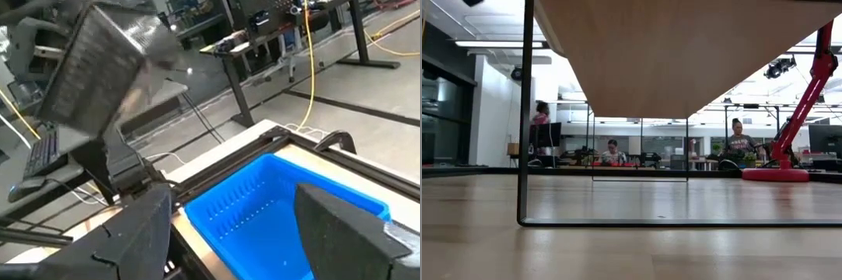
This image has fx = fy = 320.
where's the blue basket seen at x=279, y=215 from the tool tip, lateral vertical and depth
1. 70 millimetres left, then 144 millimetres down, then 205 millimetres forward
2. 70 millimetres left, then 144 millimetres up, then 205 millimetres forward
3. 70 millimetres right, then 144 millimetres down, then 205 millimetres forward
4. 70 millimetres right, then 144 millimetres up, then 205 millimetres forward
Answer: 3
